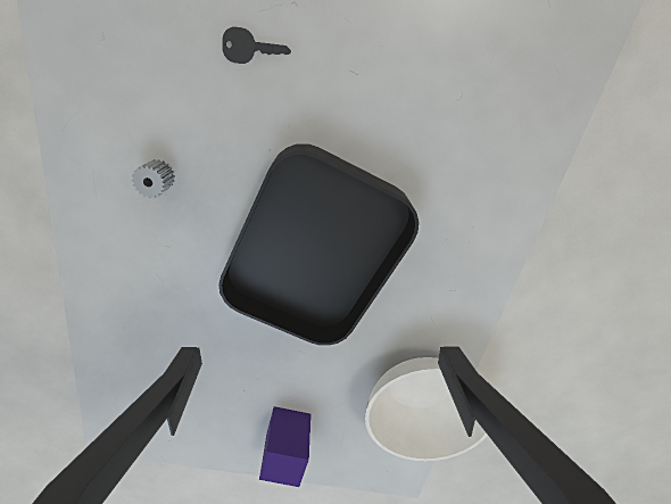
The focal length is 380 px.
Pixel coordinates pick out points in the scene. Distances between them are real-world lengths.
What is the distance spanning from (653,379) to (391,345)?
0.765ft

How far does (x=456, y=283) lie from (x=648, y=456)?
293mm

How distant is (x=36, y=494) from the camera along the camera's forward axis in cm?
42.4

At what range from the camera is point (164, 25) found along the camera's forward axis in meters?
0.222

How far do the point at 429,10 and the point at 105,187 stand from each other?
24.5 cm

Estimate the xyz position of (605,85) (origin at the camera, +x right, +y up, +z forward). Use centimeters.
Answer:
(16.6, 10.3, 24.8)

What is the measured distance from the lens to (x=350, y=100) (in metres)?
0.245

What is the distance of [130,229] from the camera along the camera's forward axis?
0.916ft

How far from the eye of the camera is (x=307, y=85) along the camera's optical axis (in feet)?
0.787

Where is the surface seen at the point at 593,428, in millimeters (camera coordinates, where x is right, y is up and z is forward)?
(243, -168, 383)

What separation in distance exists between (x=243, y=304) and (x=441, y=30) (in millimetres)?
228

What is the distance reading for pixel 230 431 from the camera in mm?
378

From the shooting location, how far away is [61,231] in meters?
0.278

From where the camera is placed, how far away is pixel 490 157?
264 mm
